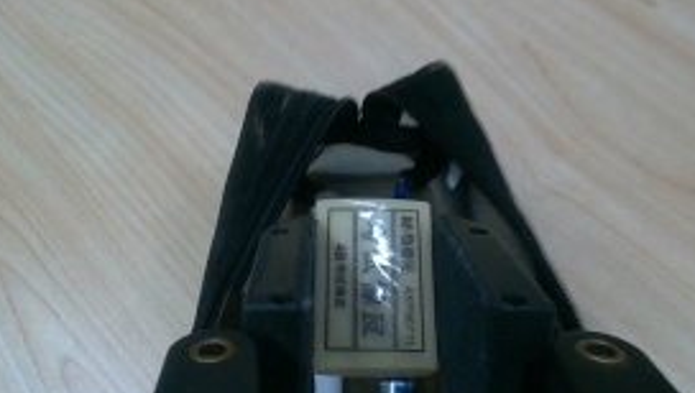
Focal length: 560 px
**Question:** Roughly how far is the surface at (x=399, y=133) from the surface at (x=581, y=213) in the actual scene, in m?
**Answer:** roughly 0.081 m

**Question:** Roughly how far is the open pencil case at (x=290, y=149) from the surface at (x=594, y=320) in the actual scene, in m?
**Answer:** roughly 0.125 m

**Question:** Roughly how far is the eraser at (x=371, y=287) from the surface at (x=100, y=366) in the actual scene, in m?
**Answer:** roughly 0.133 m

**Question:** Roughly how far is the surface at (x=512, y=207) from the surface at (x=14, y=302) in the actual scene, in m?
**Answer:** roughly 0.184 m

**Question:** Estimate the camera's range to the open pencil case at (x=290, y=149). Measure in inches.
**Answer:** roughly 5.9 in

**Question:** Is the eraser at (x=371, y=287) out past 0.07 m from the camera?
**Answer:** yes

